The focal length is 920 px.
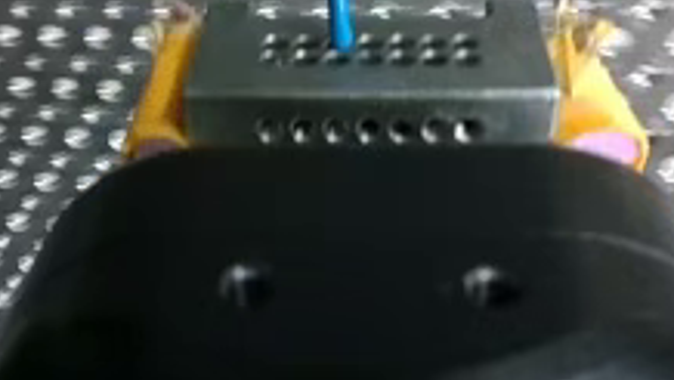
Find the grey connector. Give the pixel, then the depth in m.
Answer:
[357, 122], 0.103 m

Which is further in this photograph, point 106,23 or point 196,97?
point 106,23

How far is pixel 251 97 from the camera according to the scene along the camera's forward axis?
4.03 inches

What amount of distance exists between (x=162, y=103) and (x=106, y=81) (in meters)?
0.245

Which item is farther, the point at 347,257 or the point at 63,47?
the point at 63,47

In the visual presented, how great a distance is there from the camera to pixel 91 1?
1.091 feet

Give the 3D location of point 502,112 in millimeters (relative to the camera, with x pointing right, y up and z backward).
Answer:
(18, 9, -102)

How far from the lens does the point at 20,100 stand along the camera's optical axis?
14.15 inches

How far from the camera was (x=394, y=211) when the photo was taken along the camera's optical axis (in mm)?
79

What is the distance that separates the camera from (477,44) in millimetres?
110

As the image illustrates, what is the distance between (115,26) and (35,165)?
7.3 centimetres

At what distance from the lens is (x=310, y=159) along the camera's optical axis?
0.085m

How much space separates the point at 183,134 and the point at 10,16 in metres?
0.268

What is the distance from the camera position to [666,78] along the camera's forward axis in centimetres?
27.7

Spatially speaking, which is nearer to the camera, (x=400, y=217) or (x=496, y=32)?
(x=400, y=217)

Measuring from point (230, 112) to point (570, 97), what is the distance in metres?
0.041

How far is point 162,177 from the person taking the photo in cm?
8.4

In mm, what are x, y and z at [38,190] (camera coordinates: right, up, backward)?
(-120, 0, -373)
